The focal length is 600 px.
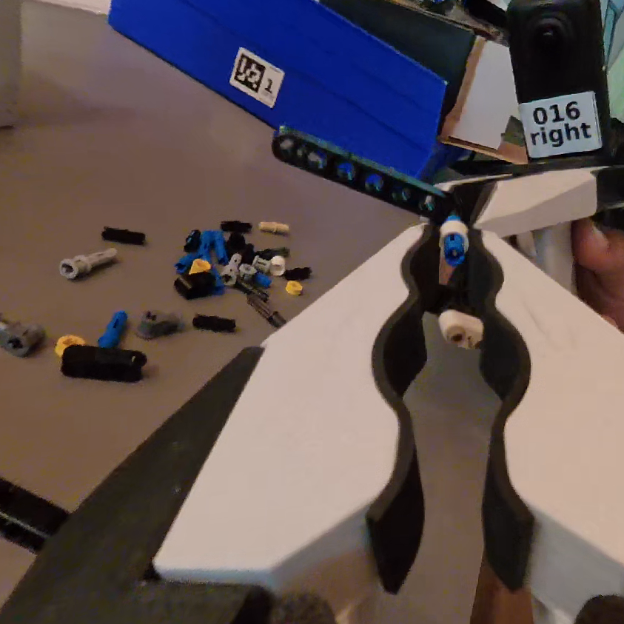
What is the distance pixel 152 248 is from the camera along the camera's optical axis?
291 mm

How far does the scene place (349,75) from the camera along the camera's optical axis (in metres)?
0.447

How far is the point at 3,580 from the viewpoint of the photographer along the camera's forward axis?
159 mm

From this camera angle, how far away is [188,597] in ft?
0.223

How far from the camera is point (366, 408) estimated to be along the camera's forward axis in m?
0.085

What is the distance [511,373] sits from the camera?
99mm

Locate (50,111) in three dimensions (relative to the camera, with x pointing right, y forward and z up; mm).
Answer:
(-128, 363, 108)

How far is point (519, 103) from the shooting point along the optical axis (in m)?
0.286

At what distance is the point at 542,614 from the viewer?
0.633 ft

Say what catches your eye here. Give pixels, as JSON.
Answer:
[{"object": "blue pin", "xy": [451, 249]}]

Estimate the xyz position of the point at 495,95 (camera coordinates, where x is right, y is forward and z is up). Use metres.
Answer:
(0.157, 0.466, 0.180)
